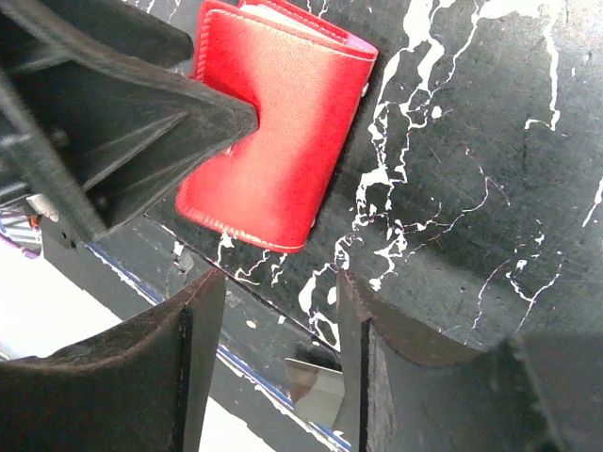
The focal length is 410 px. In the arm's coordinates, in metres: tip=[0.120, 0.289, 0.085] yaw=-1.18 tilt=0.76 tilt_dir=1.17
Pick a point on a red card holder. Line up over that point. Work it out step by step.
Red card holder: pixel (280, 60)
Going straight down, the gripper lands at: (361, 222)
Gap right in the picture ≈ -0.024 m
Gap up in the picture ≈ 0.075 m
Picture right, in the arm's axes = (cos(yaw), sin(yaw)) = (cos(-1.18), sin(-1.18)) = (0.381, -0.925)
Picture up, in the arm's axes = (-sin(yaw), cos(yaw)) = (0.925, 0.381)
Move = gap right × picture right + gap up × picture up = -0.024 × (0.381, -0.925) + 0.075 × (0.925, 0.381) = (0.060, 0.051) m
New position = tip + move = (0.120, 0.289) + (0.060, 0.051) = (0.180, 0.340) m
Distance to move = √(0.060² + 0.051²) = 0.079 m
Lined up already (within 0.02 m)? 0.079 ≥ 0.02, so no
